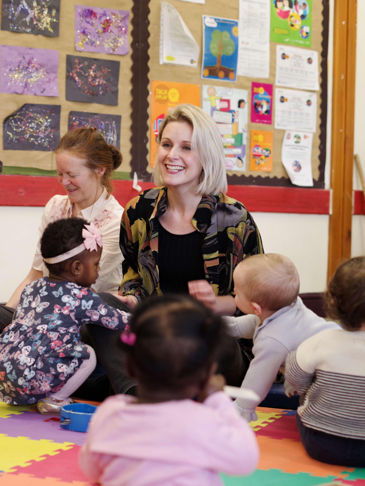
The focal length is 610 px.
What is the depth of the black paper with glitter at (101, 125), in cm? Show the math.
Endpoints: (68, 127), (120, 132)
Actual span ≈ 30.8 cm
Span in the image = √((120 - 68)² + (132 - 127)²) = 52 px
Depth = focal length × actual span / span in the image = 610 × 30.8 / 52 = 361.3 cm
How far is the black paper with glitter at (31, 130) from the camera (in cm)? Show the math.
Endpoints: (3, 127), (59, 127)
Actual span ≈ 31.6 cm
Span in the image = 59 - 3 = 56 px
Depth = focal length × actual span / span in the image = 610 × 31.6 / 56 = 344.2 cm
